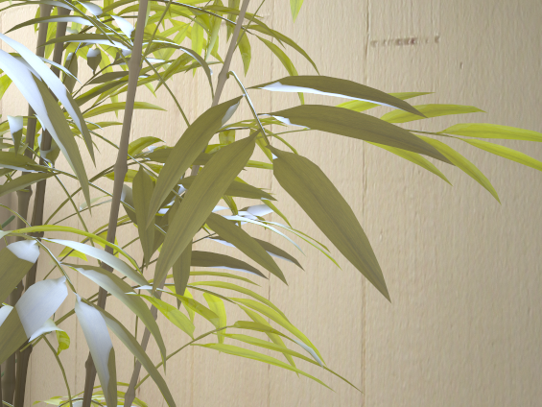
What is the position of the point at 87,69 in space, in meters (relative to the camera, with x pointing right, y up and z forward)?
(-0.36, 0.26, 1.62)

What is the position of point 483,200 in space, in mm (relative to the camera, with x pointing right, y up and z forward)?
(247, 5, 1004)

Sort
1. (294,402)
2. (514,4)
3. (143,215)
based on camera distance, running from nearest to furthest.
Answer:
(143,215) → (514,4) → (294,402)

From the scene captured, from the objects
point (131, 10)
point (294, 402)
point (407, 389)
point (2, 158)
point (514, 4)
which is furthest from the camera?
point (294, 402)

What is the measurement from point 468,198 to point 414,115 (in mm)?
387

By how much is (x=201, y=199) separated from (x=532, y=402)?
637 mm

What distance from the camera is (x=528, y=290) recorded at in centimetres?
97

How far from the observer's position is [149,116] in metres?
1.48

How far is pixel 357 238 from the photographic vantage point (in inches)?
17.9

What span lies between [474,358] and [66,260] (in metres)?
0.94

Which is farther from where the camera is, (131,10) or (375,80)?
(375,80)

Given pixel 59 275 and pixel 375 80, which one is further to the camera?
pixel 59 275

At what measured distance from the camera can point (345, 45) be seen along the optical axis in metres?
1.14

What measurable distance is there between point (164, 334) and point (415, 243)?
563 mm

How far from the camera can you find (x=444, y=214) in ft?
3.43

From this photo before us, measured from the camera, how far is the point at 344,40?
1142mm

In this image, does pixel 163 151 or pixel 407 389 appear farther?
pixel 407 389

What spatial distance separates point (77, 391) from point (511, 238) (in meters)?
1.02

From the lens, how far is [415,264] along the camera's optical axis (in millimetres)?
1083

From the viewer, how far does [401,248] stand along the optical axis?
1096 mm

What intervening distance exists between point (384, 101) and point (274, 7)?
75 centimetres

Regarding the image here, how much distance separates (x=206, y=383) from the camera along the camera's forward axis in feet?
4.59

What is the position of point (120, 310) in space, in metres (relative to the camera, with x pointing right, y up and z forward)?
(-0.27, -0.19, 1.57)
